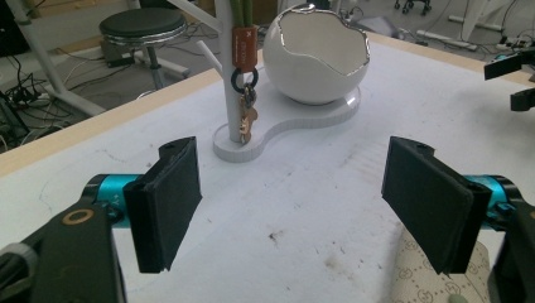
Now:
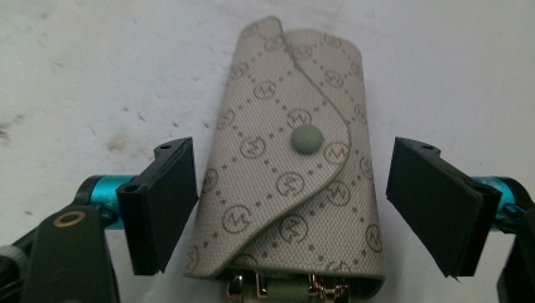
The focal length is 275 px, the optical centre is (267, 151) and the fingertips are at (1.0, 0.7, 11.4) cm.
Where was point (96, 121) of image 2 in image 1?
[318, 246]
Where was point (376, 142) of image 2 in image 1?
out of view
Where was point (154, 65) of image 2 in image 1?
[348, 218]
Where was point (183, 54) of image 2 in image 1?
[365, 215]
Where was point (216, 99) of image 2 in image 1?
[386, 251]
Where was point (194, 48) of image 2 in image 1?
[371, 213]
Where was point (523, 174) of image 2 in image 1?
out of view
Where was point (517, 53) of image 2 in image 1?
out of view
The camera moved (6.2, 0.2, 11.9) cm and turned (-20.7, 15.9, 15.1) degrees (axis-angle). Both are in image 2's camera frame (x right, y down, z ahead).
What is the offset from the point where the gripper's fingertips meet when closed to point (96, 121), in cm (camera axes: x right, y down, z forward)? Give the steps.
Same point in image 1: (318, 246)
Lens distortion: small
Without the rotation = (318, 246) rotated by (20.7, -15.9, -15.1) degrees = (249, 137)
Parallax in x = 249 - 96 = 153 px
Pixels from centre = 249 - 267 = -18 px
Depth = (focal length · move right - pixels from centre · move ahead) / parallax = (275 · 6.2 - (-18) · 11.9) / 153 = (1705 - (-214.2)) / 153 = 1919.2 / 153 = 12.5 cm
Right of the camera = (x - centre x) · depth / focal length = (96 - 267) · 12.5 / 275 = -7.8 cm
Down from the camera = (y - centre y) · depth / focal length = (121 - 151) · 12.5 / 275 = -1.4 cm
Offset = (right, down, depth) - fingertips = (-7.8, -1.4, 12.5) - (1.0, 0.7, 11.4) = (-8.8, -2.1, 1.1) cm
Would closing now pinch that exact spot? no
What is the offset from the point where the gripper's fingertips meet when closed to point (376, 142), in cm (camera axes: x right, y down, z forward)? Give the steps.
Same point in image 1: out of view, so can't triangulate
Estimated depth ≈ 13.0 cm
Right of the camera = (x - centre x) · depth / focal length = (376 - 267) · 13.0 / 275 = 5.2 cm
Down from the camera = (y - centre y) · depth / focal length = (142 - 151) · 13.0 / 275 = -0.4 cm
Offset = (right, down, depth) - fingertips = (5.2, -0.4, 13.0) - (1.0, 0.7, 11.4) = (4.2, -1.1, 1.6) cm
Would closing now pinch that exact spot? no
